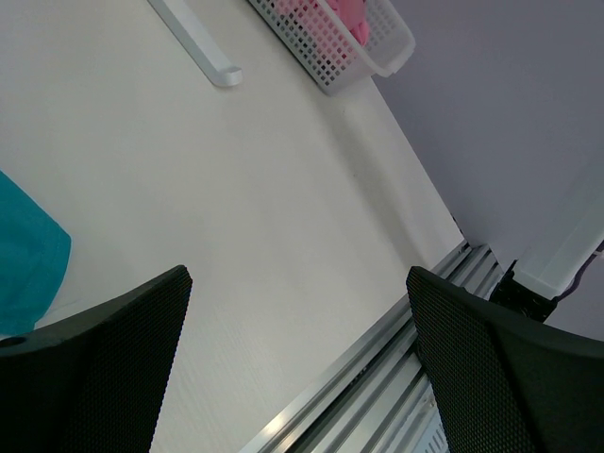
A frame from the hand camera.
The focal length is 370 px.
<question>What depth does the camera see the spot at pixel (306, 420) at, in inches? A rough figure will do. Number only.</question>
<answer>13</answer>
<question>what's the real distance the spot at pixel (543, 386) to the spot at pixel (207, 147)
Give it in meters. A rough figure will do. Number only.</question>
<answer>0.37</answer>
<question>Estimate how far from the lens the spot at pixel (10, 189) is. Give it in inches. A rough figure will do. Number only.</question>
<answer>10</answer>
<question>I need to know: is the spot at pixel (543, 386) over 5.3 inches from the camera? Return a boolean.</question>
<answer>False</answer>
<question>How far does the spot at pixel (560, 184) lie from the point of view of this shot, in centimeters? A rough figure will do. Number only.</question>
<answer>66</answer>
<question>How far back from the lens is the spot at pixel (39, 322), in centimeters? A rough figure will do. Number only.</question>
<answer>24</answer>
